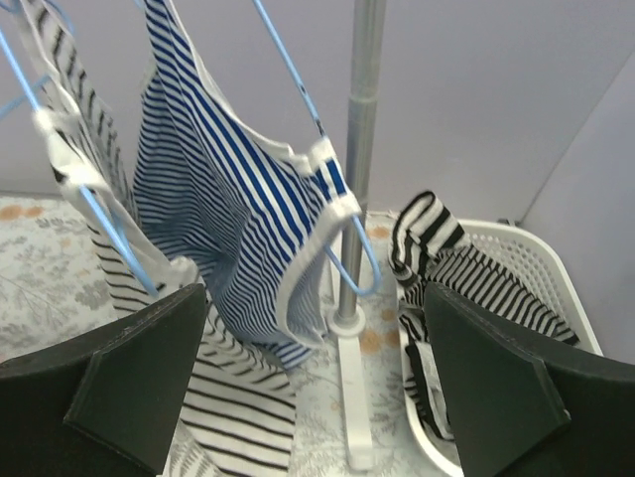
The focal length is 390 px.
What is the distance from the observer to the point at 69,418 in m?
0.068

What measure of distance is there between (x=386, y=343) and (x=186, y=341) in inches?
18.20

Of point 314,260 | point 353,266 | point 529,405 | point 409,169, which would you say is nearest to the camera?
point 529,405

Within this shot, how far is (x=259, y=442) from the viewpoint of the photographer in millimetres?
458

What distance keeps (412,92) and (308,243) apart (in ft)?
1.348

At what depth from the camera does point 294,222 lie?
0.857 ft

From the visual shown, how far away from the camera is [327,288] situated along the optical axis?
1.986 ft

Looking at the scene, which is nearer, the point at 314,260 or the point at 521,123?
the point at 314,260

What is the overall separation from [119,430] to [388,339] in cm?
50.3

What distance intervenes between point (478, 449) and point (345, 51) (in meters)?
0.525

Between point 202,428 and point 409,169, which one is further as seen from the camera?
point 409,169

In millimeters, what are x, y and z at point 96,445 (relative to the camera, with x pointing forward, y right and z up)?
(76, -44, -40)

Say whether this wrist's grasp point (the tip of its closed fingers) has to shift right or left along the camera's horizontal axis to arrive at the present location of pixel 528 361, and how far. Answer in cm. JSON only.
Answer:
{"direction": "right", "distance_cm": 4.3}

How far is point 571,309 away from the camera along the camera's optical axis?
51.2 centimetres

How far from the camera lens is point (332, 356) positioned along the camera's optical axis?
53.6 centimetres

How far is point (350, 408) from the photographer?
472 mm

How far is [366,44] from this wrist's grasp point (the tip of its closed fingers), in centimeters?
18.9

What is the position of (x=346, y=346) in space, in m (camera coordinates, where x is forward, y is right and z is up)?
(0.526, 0.039, -0.139)

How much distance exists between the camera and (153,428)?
0.102 m

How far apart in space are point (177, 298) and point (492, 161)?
635 mm

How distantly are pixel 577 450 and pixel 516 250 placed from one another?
59.8 centimetres

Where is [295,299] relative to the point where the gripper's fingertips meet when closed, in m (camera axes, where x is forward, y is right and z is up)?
(0.150, -0.016, -0.024)

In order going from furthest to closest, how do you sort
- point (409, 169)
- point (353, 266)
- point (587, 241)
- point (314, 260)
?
point (409, 169) → point (587, 241) → point (353, 266) → point (314, 260)

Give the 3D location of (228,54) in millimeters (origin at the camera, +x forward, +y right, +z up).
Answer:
(528, -122, 257)

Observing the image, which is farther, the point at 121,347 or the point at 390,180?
the point at 390,180

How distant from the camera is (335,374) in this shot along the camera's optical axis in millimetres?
519

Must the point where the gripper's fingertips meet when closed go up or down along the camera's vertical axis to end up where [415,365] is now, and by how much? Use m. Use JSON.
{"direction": "down", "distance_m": 0.111}
